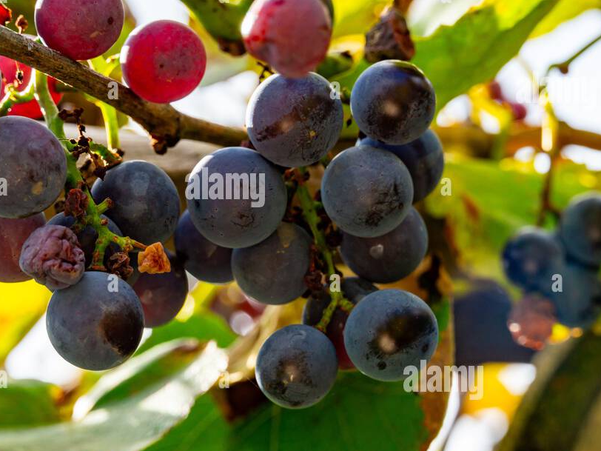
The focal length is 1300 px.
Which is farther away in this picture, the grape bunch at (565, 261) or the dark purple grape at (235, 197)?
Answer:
the grape bunch
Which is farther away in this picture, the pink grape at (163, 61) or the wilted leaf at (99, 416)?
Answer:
the wilted leaf
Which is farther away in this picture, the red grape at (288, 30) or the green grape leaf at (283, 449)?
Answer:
the green grape leaf
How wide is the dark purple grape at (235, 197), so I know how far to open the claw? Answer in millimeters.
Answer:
17 millimeters
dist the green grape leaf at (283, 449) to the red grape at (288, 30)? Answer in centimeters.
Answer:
11.5 centimeters
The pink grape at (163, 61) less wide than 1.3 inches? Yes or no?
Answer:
yes
